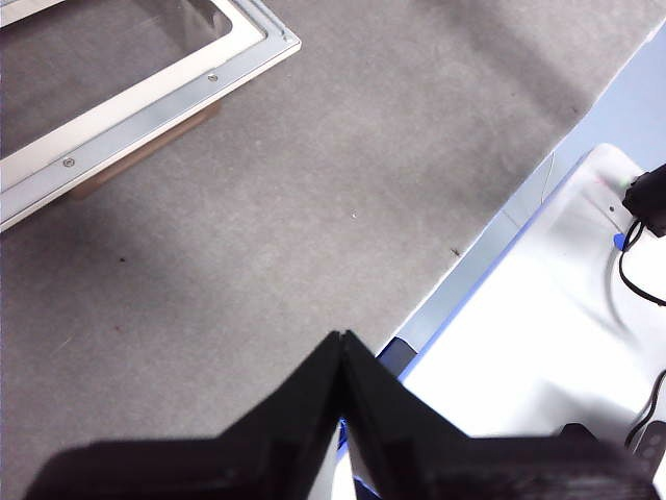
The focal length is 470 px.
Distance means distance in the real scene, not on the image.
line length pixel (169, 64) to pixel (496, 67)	0.333 metres
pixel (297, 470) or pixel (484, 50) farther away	pixel (484, 50)
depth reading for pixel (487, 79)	0.501 metres
